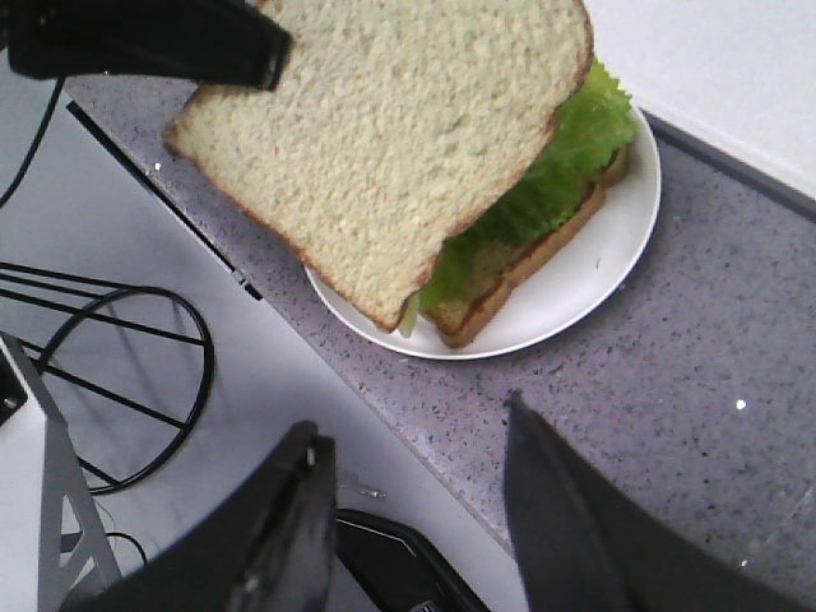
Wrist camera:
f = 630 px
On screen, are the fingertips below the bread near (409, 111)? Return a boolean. true
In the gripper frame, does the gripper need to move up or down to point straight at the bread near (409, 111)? up
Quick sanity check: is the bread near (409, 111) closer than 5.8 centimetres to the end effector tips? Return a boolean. false
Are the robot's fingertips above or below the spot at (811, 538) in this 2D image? above
